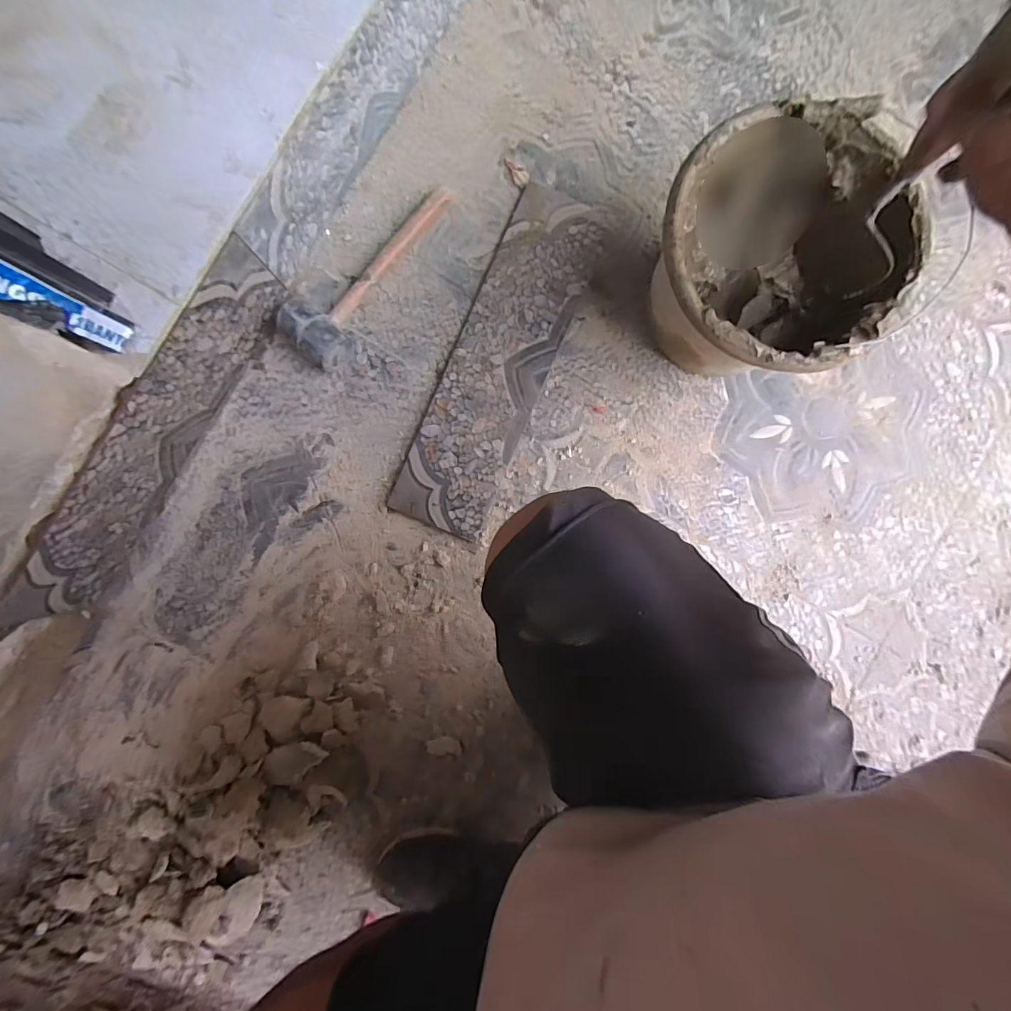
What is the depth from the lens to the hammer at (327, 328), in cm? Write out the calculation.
Edges: (436, 189), (315, 367)
True size across the line of sight ≈ 28.6 cm
Size in the image = √((436 − 315)² + (367 − 189)²) = 215 px
Focal length ≈ 450 px
Depth = focal length × true size / size in the image = 450 × 28.6 / 215 = 59.9 cm
